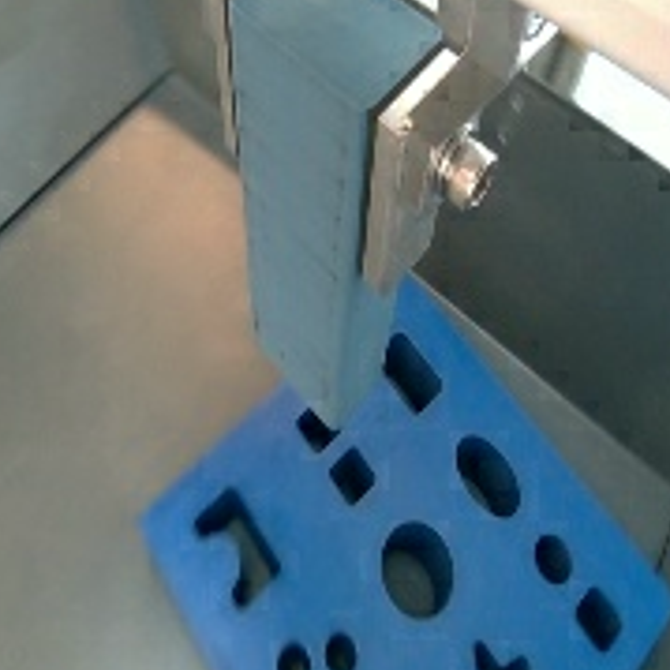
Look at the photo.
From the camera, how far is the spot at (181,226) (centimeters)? 49.1 cm.
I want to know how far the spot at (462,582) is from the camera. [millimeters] 348 mm.
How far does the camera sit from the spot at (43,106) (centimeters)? 48.9 cm.
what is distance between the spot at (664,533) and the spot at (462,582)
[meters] 0.172 m.
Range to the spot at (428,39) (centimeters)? 10.9 cm.
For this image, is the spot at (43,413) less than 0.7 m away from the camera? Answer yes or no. Yes.
